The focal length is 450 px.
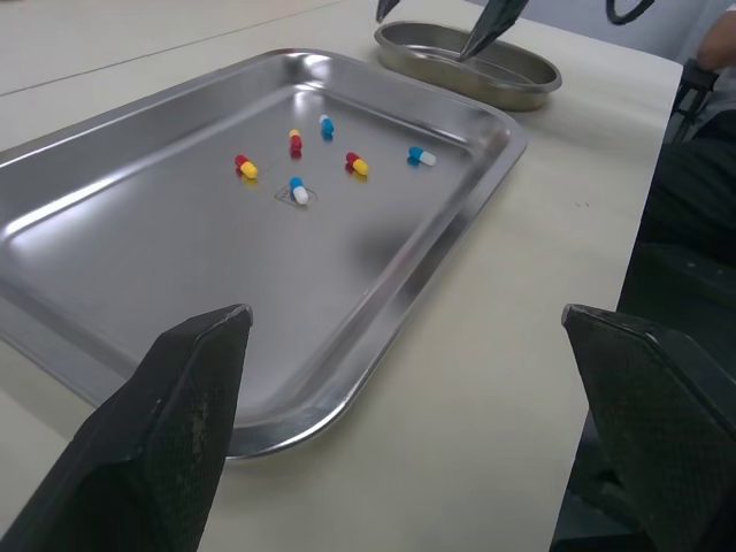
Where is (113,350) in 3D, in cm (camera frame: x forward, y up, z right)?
(17.5, -2.8, -10.0)

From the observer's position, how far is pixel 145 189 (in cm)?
24.9

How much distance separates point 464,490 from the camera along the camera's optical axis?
0.159 metres

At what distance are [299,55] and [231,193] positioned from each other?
160 millimetres

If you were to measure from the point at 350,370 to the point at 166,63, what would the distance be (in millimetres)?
337

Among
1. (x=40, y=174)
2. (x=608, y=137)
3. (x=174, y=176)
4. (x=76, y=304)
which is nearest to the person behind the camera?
(x=76, y=304)

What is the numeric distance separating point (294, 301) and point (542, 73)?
1.145 feet

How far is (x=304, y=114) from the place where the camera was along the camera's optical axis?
333 mm

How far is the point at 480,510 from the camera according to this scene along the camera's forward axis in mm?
155

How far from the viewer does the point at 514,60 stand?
0.443 m

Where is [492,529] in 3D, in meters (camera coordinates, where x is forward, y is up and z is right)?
(0.151, -0.084, 0.041)

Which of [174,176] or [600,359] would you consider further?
[174,176]

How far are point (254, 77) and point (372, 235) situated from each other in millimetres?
170

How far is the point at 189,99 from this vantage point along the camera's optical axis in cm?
28.5

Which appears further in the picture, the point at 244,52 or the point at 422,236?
the point at 244,52

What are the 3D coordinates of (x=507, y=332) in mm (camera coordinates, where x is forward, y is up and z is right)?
(213, -26, 65)

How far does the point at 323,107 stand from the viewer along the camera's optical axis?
345 mm

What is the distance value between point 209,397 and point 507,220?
23.6 centimetres

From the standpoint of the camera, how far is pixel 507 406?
0.607ft

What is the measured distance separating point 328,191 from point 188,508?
8.71 inches

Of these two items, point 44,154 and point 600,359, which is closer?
point 600,359

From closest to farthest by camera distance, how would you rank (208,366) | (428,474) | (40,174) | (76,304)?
(208,366) < (428,474) < (76,304) < (40,174)

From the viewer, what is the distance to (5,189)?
20.9cm
